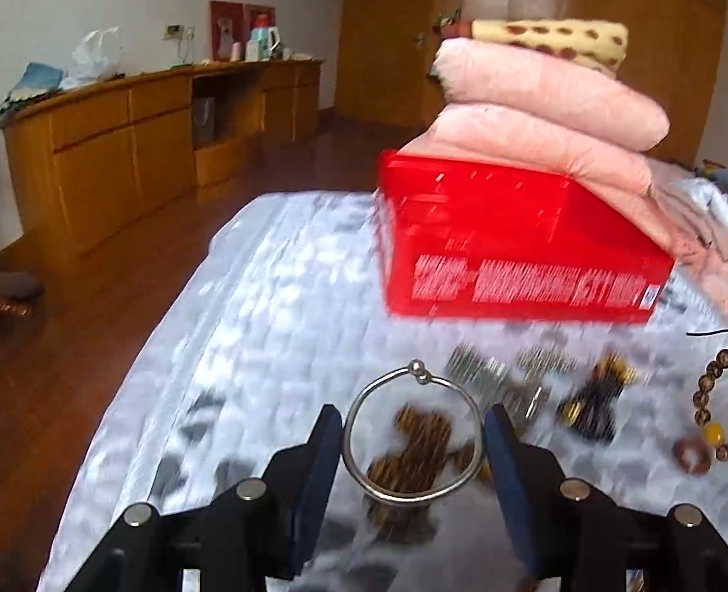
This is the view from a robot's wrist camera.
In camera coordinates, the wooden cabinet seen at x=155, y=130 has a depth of 1.396 m.
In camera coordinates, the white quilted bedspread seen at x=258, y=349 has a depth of 0.247 m.
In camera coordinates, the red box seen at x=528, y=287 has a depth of 0.266 m.
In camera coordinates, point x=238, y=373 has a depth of 0.228 m.
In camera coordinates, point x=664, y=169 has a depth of 1.409 m.
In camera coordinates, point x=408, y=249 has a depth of 0.252 m.
